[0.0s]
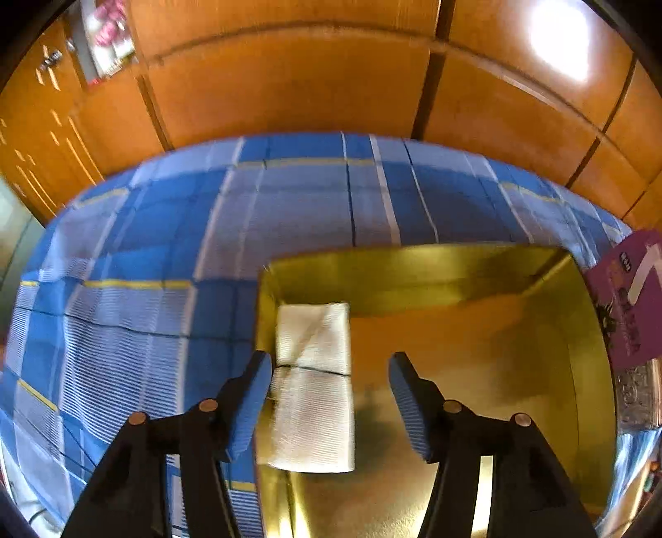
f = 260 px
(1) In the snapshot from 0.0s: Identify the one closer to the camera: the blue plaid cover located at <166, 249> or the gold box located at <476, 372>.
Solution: The nearer one is the gold box.
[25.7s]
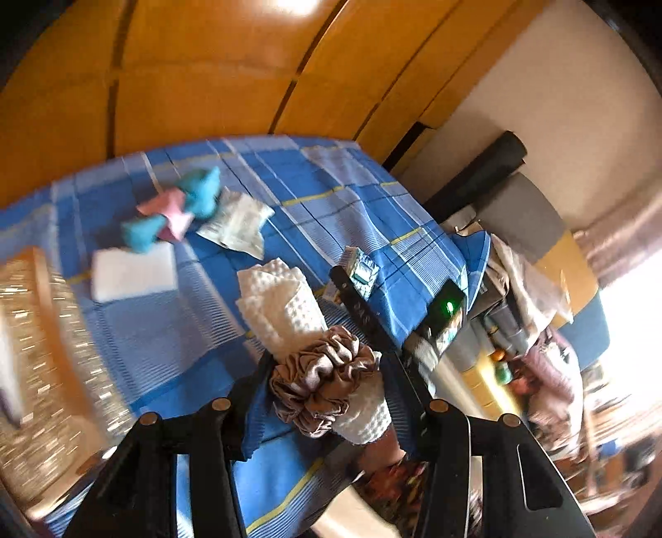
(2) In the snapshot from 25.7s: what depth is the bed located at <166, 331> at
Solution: Maybe 21.5 cm.
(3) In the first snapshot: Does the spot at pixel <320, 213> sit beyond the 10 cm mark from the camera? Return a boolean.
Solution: True
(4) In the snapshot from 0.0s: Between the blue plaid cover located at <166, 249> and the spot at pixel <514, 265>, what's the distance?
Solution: They're about 33.5 cm apart.
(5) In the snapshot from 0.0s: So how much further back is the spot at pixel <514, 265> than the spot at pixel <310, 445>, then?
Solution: 7.1 cm farther.
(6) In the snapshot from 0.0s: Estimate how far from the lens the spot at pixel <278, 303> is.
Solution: 16.0 cm from the camera.
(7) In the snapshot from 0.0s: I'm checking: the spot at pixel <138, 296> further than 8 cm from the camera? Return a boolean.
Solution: True
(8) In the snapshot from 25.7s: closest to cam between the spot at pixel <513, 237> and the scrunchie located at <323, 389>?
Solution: I'd say the scrunchie located at <323, 389>.
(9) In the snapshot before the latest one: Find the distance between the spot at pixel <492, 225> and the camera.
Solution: Estimated at 23.3 cm.
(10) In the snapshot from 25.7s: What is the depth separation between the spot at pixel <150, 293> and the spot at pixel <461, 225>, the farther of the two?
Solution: Roughly 63.1 cm farther from the camera.
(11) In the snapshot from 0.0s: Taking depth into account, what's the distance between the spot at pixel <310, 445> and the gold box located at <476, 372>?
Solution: 13.6 cm or so.
